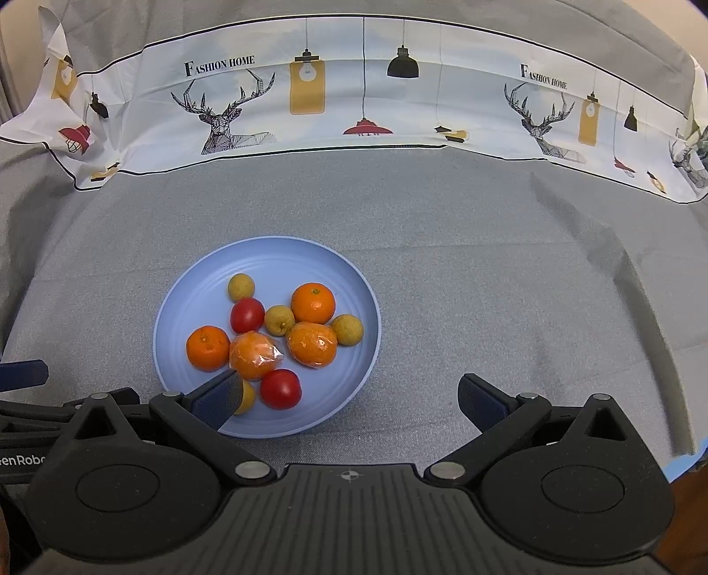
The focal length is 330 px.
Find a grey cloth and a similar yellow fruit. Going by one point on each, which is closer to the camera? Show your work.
Grey cloth: at (556, 282), depth ≈ 33.1 cm
Similar yellow fruit: at (348, 326), depth ≈ 26.8 cm
Compare the depths: 26.8 < 33.1
Closer: similar yellow fruit
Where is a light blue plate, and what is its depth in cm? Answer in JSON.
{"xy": [278, 264], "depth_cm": 32.2}
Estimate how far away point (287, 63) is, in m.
0.460
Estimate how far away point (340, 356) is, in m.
0.266
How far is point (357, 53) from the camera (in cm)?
45.7
